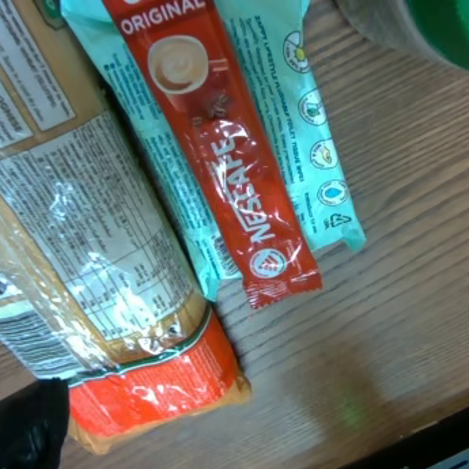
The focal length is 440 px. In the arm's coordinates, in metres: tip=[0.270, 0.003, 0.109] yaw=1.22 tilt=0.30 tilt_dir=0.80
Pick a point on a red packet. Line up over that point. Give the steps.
Red packet: pixel (171, 29)
Where the gripper would land: (221, 223)
Gap right in the image ≈ -0.010 m
Gap up in the image ≈ 0.066 m
Image right, in the arm's axes = (cos(yaw), sin(yaw)) = (cos(1.22), sin(1.22)) = (0.344, 0.939)
Image up, in the arm's axes = (-sin(yaw), cos(yaw)) = (-0.939, 0.344)
Move = gap right × image right + gap up × image up = -0.010 × (0.344, 0.939) + 0.066 × (-0.939, 0.344) = (-0.065, 0.013) m
Goal = tip + move = (0.270, 0.003) + (-0.065, 0.013) = (0.205, 0.016) m
Distance to move = √((-0.065)² + 0.013²) = 0.066 m
Lined up already (within 0.02 m)? 0.066 ≥ 0.02, so no
